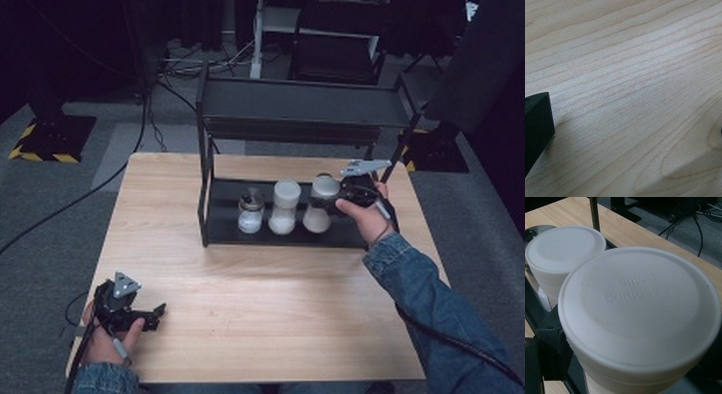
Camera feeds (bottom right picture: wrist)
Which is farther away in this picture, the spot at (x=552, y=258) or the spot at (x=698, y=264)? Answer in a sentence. When the spot at (x=552, y=258) and the spot at (x=698, y=264) are compared by camera distance, the farther is the spot at (x=698, y=264).
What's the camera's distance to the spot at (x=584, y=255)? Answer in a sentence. Along the camera's viewing axis, the spot at (x=584, y=255) is 11 centimetres out.
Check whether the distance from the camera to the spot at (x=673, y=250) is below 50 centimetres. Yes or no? Yes
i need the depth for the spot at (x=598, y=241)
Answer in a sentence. The distance from the camera to the spot at (x=598, y=241) is 12 centimetres.
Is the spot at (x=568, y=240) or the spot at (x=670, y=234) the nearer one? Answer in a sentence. Comparing the spot at (x=568, y=240) with the spot at (x=670, y=234), the nearer to the camera is the spot at (x=568, y=240).
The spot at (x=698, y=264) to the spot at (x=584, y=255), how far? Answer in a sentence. The distance from the spot at (x=698, y=264) to the spot at (x=584, y=255) is 28 centimetres.
